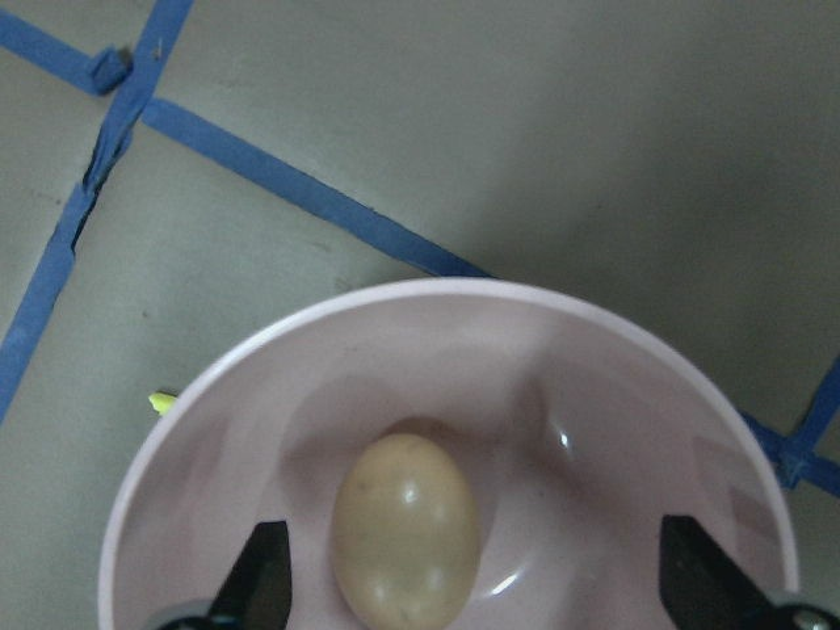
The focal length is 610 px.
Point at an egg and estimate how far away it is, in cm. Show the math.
Position in the image: (407, 532)
Opposite edges: (331, 531), (479, 531)
Span in the image = 479 - 331 = 148 px
True span ~ 4.2 cm
Distance from the camera = focal length * true span / span in the image = 610 * 4.2 / 148 = 17.3 cm
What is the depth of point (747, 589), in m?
0.112
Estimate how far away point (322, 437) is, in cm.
18.6
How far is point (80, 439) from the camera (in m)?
0.197
